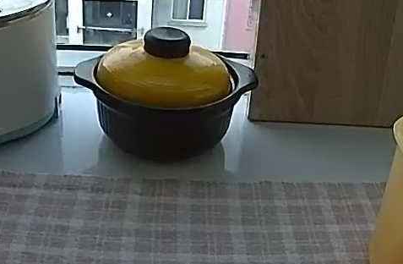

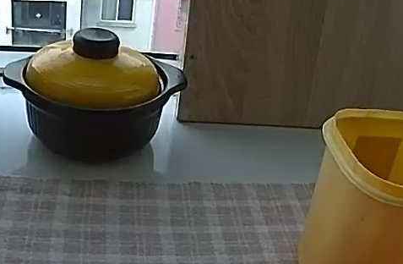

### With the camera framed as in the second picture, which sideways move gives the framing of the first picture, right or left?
left

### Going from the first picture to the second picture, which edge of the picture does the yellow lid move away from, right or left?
right

